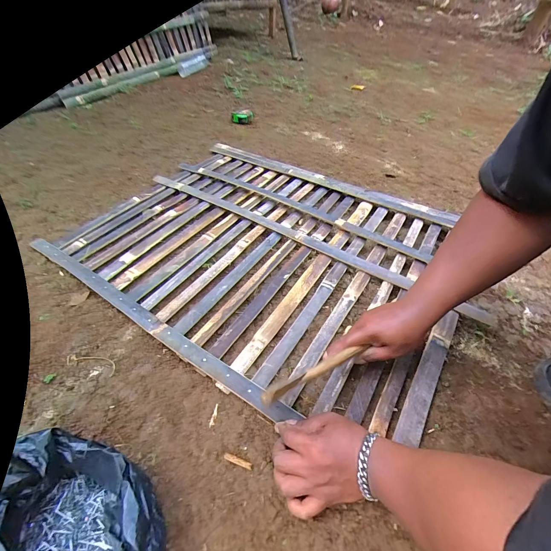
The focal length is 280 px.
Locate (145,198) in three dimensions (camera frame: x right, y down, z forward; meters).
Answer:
(-0.372, -0.222, 0.790)

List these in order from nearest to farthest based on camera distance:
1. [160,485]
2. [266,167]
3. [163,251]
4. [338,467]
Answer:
[338,467] → [160,485] → [163,251] → [266,167]

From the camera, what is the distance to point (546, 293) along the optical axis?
596 mm

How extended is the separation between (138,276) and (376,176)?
77.1cm

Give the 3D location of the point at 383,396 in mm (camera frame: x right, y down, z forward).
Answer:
(171, 191, 437)

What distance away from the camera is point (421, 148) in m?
1.042

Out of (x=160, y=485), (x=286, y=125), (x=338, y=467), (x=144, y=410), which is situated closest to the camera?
(x=338, y=467)

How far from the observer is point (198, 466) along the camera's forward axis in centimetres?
37.7

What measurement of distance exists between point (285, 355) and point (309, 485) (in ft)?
0.609

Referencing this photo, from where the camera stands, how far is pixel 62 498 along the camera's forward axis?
0.343 meters

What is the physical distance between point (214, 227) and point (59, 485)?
54.1 centimetres

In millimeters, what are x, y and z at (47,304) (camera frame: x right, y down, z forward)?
(-461, 58, 556)

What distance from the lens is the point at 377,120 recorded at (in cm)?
118.3

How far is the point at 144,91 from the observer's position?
5.206 ft

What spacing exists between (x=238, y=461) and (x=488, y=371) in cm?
44.1

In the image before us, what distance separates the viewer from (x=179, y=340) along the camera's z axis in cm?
48.2

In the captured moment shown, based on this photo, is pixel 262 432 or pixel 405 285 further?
pixel 405 285

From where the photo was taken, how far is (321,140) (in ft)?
3.456

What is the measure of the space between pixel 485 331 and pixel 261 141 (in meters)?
0.943

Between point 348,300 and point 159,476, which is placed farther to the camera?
point 348,300

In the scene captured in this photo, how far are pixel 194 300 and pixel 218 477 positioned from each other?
0.305 m

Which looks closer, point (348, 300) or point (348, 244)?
point (348, 300)

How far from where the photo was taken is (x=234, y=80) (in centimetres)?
171.9
